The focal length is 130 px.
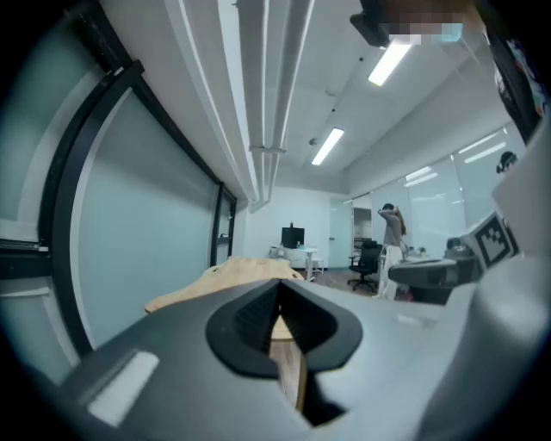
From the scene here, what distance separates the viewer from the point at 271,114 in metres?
2.10

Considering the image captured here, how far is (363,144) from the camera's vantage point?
2.78m

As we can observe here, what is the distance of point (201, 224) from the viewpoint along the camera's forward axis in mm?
1429

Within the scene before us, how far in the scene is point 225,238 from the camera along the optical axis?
2.27 metres

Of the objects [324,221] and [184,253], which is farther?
[324,221]

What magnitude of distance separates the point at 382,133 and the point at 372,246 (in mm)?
2725

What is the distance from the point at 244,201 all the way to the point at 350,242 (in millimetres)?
3582

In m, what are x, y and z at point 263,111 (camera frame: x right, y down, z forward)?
(-0.121, -0.842, 0.871)

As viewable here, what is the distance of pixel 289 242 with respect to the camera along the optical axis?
2.85m

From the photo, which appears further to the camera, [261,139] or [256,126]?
[261,139]

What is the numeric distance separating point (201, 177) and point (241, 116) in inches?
31.20

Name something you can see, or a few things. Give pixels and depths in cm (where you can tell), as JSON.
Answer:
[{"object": "office chair", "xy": [368, 257], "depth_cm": 259.3}, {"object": "distant person", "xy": [392, 228]}]

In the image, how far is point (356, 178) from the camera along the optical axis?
12.274 feet

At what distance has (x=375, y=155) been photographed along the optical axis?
111.17 inches

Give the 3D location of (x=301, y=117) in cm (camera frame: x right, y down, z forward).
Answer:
(48.3, -201.7, 225.1)

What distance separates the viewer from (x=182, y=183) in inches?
39.79

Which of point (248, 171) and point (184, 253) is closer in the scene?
point (184, 253)

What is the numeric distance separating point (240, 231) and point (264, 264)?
144.7 cm
